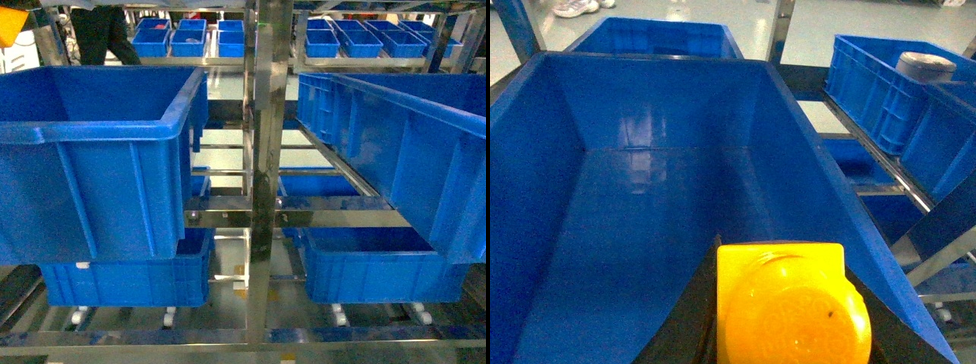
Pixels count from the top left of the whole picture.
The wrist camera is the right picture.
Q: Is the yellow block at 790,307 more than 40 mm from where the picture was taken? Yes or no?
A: yes
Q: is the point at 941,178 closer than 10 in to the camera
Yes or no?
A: no
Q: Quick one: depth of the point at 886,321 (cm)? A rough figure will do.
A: 7 cm
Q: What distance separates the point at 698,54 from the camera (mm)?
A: 814 mm
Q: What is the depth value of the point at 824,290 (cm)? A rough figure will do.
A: 6 cm
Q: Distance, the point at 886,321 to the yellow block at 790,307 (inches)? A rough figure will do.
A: 1 in
